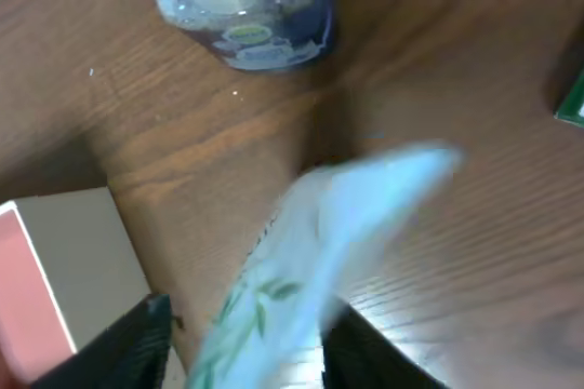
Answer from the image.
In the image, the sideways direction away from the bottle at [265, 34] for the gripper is left.
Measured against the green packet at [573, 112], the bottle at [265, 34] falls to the left in the image.
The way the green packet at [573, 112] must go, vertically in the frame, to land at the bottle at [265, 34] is up.
